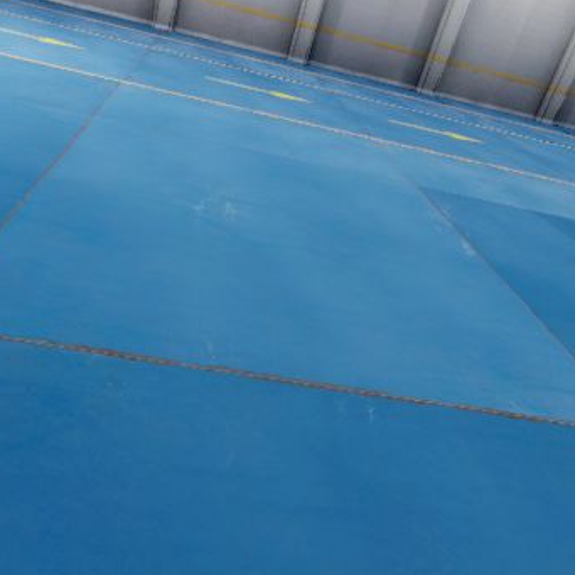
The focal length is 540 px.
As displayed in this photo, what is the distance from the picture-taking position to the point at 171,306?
3.19 meters

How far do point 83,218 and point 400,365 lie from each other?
237 centimetres

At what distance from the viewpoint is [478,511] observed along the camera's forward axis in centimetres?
258

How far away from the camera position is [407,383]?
10.6 ft

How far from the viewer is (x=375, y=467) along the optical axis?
2614 millimetres

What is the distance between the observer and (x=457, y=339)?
3.80m

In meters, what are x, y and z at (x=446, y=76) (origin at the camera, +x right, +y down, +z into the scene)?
(4.71, -6.35, 15.65)

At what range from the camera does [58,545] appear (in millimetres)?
1900

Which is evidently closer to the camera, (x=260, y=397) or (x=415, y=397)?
(x=260, y=397)

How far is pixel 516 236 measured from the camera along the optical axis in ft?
19.9

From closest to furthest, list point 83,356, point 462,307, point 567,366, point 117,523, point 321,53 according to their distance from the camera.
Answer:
point 117,523 < point 83,356 < point 567,366 < point 462,307 < point 321,53

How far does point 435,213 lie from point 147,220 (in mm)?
3387

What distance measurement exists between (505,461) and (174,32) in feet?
46.0

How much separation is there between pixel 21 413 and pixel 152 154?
3.55m

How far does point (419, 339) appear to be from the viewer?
3.66 m

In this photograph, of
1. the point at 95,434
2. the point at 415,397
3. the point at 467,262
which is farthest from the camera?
the point at 467,262

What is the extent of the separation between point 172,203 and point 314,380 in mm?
2143

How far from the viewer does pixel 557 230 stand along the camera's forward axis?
6.72 m

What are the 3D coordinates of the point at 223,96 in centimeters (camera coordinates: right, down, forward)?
(-105, -313, 839)

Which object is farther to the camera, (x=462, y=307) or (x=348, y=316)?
(x=462, y=307)

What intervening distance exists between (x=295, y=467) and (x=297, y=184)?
3681mm

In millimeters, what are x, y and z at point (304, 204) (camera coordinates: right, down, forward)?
(154, -828, 5186)
